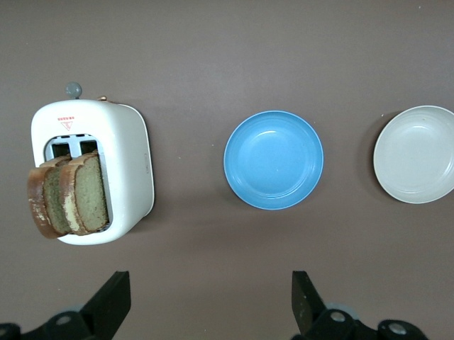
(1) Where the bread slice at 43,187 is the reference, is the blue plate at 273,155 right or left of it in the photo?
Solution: Right.
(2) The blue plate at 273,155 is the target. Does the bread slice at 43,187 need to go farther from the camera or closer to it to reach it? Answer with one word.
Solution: Farther.
